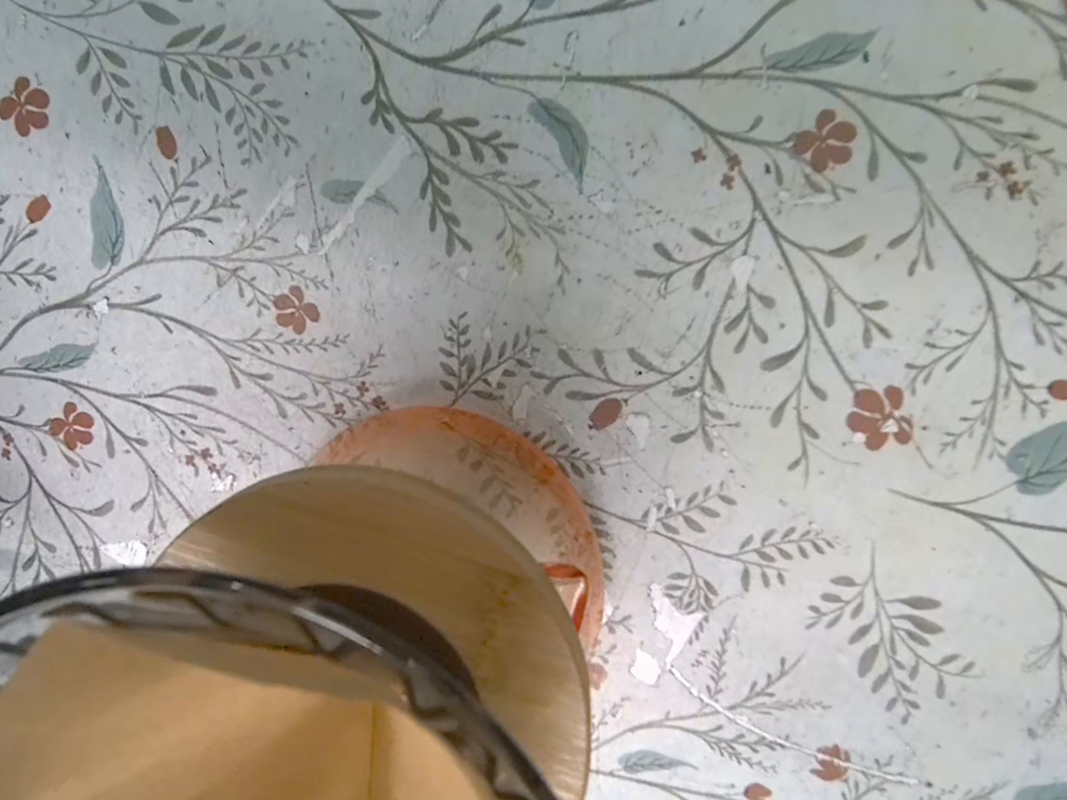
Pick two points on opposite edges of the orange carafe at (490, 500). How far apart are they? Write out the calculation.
Physical size ≈ 8.5 cm
Edge pixels: (374, 416), (602, 580)
Size in the image = √((602 - 374)² + (580 - 416)²) = 281 px
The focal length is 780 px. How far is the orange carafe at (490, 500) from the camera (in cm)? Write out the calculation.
Depth = focal length × physical size / size in the image = 780 × 8.5 / 281 = 23.6 cm
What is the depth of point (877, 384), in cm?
22.9
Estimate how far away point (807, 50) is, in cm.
21.7
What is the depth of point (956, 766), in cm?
24.5
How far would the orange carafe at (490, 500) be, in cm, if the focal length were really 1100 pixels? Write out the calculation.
Depth = focal length × physical size / size in the image = 1100 × 8.5 / 281 = 33.3 cm
